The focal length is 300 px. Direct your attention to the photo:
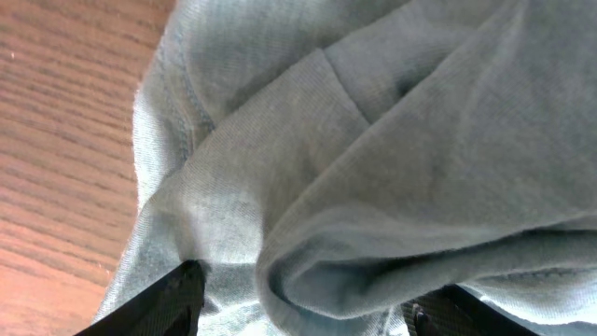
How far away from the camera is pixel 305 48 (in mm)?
69

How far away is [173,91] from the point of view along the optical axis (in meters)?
0.074

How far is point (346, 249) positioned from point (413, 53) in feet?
0.166

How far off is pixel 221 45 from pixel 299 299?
71 mm

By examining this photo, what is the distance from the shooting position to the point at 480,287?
0.083 metres

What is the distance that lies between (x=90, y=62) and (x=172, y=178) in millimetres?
34

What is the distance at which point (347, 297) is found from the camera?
87 mm

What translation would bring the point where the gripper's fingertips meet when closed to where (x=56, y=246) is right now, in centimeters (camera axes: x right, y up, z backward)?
(-8.2, 0.7, -0.6)

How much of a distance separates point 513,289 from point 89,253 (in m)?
0.132

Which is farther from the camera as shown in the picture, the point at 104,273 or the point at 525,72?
the point at 104,273

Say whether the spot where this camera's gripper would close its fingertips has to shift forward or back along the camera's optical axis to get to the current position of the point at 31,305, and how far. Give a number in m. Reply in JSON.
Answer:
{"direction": "forward", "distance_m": 0.020}

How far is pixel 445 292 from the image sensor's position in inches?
2.74

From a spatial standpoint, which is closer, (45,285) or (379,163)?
(379,163)

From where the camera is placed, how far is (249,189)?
8.0 centimetres

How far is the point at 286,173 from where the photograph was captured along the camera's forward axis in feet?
0.256

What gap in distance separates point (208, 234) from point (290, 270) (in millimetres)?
26

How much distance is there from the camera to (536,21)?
0.197 ft

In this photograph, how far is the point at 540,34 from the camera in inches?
2.39

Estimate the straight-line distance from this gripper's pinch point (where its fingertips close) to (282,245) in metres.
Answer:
0.020

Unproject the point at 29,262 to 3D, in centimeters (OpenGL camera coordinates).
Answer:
(-9.5, -3.3, -10.5)

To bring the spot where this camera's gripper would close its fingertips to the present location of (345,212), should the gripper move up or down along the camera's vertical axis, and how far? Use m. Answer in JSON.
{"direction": "up", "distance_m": 0.023}

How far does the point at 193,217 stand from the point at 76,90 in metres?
0.044

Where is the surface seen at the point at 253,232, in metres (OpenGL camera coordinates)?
(-0.013, -0.018, -0.085)

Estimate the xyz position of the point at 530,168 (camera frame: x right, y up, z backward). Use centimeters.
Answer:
(5.4, 0.0, -7.0)

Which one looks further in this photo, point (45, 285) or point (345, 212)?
point (45, 285)
